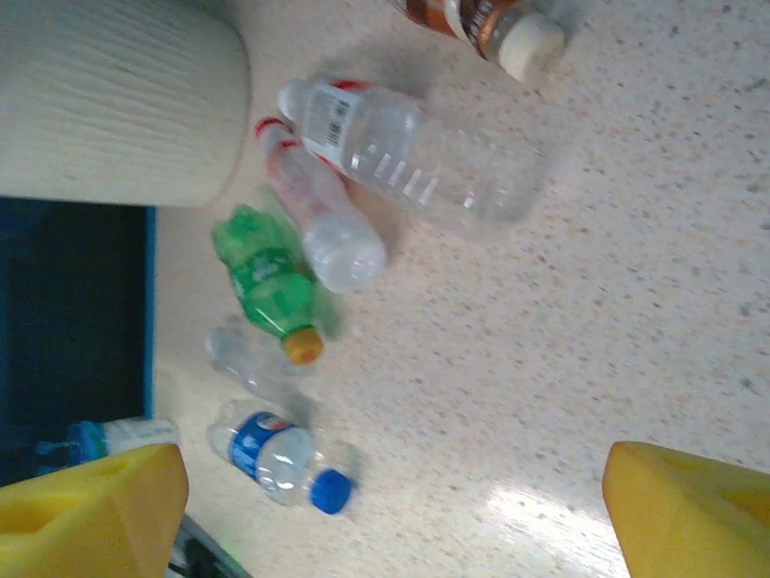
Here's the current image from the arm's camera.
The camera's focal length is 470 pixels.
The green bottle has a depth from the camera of 38.1 centimetres.
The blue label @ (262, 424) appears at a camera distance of 40.8 centimetres.
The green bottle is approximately 5.6 centimetres in width.
